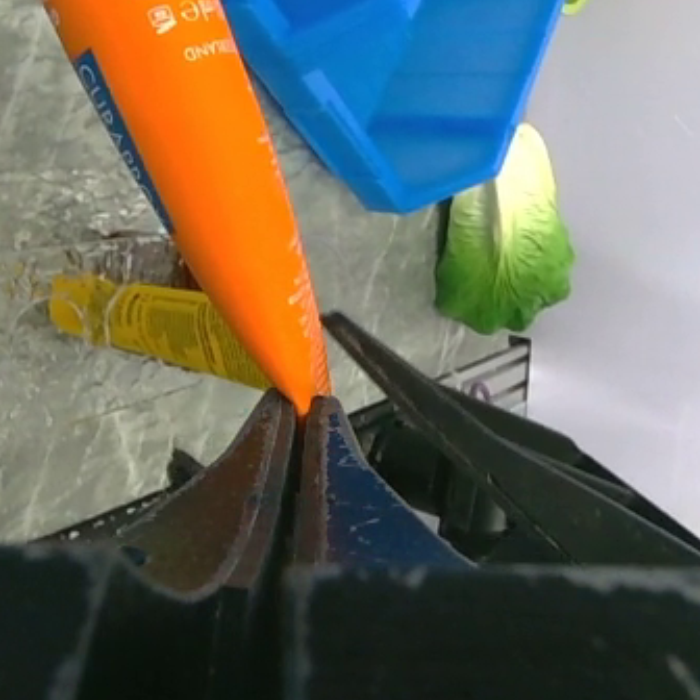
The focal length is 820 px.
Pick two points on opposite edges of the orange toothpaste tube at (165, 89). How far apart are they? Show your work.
True span ~ 2.4 cm
Edge pixels: (103, 120), (238, 55)
Span in pixels = sqrt((238 - 103)**2 + (120 - 55)**2) = 150 px
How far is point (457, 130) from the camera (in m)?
0.551
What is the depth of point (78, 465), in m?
0.434
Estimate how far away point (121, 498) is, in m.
0.462
